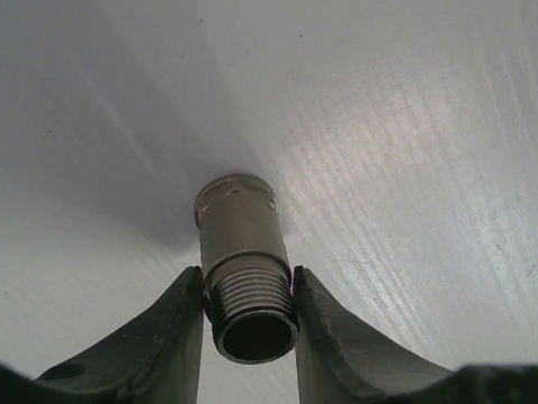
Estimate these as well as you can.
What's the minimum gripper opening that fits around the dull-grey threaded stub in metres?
0.023 m
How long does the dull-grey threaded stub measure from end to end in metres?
0.052 m
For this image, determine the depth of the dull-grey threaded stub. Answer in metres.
0.125 m
